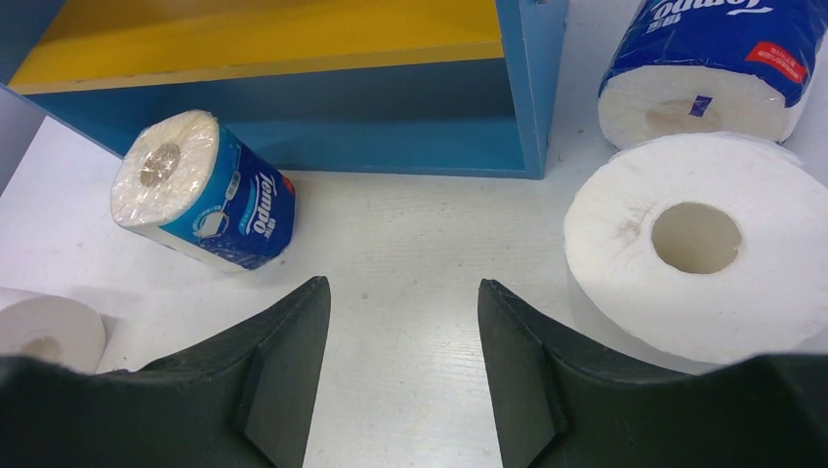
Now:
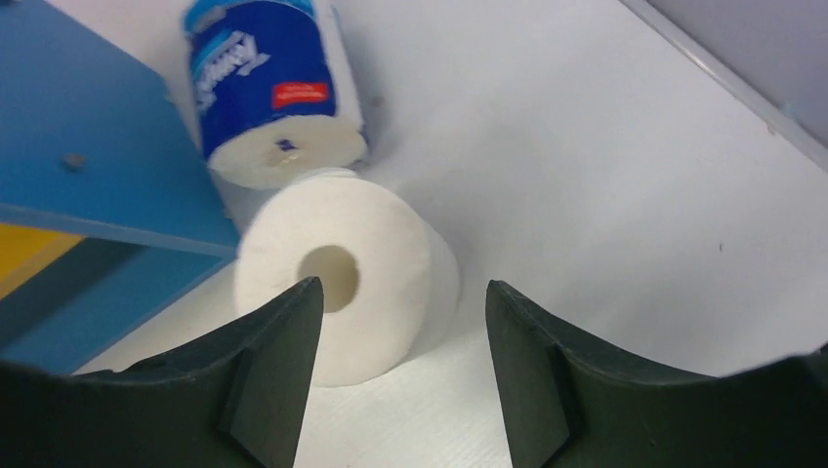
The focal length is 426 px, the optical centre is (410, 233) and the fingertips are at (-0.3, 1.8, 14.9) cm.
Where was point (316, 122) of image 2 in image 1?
[762, 100]
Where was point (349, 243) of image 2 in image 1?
[744, 221]
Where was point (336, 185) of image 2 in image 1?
[769, 162]
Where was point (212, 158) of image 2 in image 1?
[627, 72]
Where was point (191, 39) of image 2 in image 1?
out of view
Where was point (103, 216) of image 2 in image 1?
[528, 52]
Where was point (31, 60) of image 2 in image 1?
out of view
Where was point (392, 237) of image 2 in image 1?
[807, 247]
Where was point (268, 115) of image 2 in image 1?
[735, 62]
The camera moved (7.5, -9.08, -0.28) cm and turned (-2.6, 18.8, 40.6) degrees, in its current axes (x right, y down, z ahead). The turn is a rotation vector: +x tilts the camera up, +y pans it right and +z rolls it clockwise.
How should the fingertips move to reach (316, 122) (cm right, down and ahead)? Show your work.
Same point in image 1: (762, 100)
Lens distortion: small
Without the rotation = (762, 100) rotated by (2.6, -18.8, -40.6) degrees = (440, -31)
Disparity in y = -31 - 122 = -153 px
Pixels from centre = -31 - 233 = -264 px
Depth = (focal length * move down - pixels from centre * move ahead) / disparity = (426 * (-9.08) - (-264) * (-0.28)) / (-153) = (-3868.08 - 73.92) / (-153) = -3942 / (-153) = 25.8 cm
Right of the camera = (x - centre x) * depth / focal length = (316 - 410) * 25.8 / 426 = -5.7 cm
Down from the camera = (y - centre y) * depth / focal length = (122 - 233) * 25.8 / 426 = -6.7 cm
From the fingertips = (right, down, depth) - fingertips = (-5.7, -6.7, 25.8) - (-0.3, 1.8, 14.9) = (-5.4, -8.5, 10.9) cm
Between the fingers? no
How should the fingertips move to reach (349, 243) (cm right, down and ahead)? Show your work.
Same point in image 1: (744, 221)
Lens distortion: small
Without the rotation = (744, 221) rotated by (2.6, -18.8, -40.6) degrees = (494, 65)
Disparity in y = 65 - 243 = -178 px
Pixels from centre = 65 - 233 = -168 px
Depth = (focal length * move down - pixels from centre * move ahead) / disparity = (426 * (-9.08) - (-168) * (-0.28)) / (-178) = (-3868.08 - 47.04) / (-178) = -3915.12 / (-178) = 22.0 cm
Right of the camera = (x - centre x) * depth / focal length = (349 - 410) * 22.0 / 426 = -3.2 cm
Down from the camera = (y - centre y) * depth / focal length = (243 - 233) * 22.0 / 426 = 0.5 cm
From the fingertips = (right, down, depth) - fingertips = (-3.2, 0.5, 22.0) - (-0.3, 1.8, 14.9) = (-2.9, -1.3, 7.1) cm
Between the fingers? no
